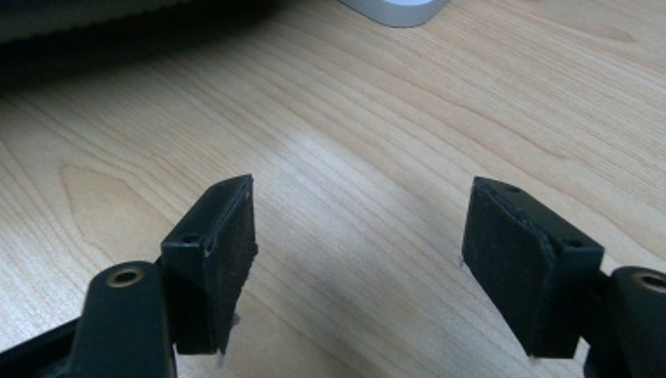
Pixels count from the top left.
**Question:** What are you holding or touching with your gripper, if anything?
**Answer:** Nothing between the fingers

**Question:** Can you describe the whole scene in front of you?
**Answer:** Two black gripper fingers are spread apart above a light surface with a wood-grain pattern. The rounded end of a grey object shows at the top edge, and something dark with a shadow beneath it is in the upper left. The area between the fingers is empty.

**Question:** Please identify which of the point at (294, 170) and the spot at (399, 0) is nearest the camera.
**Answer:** The nearer one is the point at (294, 170).

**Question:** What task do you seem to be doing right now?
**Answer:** No clear task is visible; my gripper is just open over a wooden-looking surface.

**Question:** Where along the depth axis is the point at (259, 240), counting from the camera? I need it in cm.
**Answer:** About 13.1 cm from the camera.

